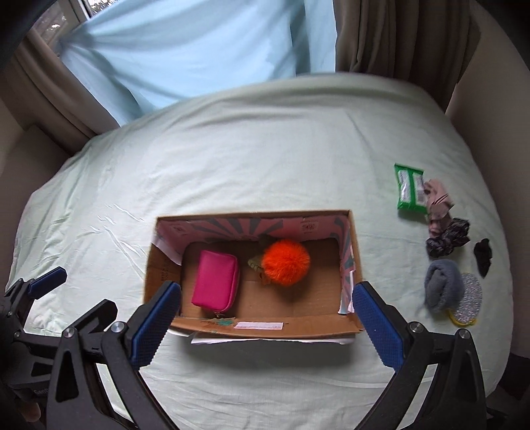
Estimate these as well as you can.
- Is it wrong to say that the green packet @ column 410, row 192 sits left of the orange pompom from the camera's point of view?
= yes
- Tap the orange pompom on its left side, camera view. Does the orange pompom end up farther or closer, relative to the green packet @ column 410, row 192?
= closer
